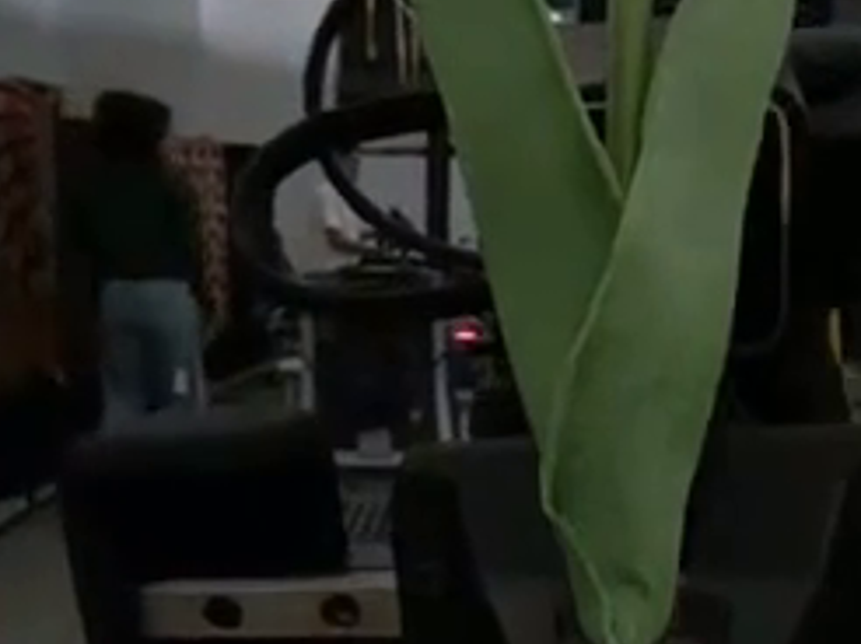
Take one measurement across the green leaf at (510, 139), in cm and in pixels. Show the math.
Physical size ≈ 1.5 cm
Endpoints: (461, 154), (585, 118)
Size in the image = √((585 - 461)² + (154 - 118)²) = 129 px
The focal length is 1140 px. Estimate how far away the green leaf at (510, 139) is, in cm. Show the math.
Distance = focal length · physical size / size in the image = 1140 · 1.5 / 129 = 13.3 cm
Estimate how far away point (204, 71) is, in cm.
526.5
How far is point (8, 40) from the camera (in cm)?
497.2
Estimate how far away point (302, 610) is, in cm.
18.6
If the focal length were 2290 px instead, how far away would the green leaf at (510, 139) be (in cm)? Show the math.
Distance = focal length · physical size / size in the image = 2290 · 1.5 / 129 = 26.6 cm
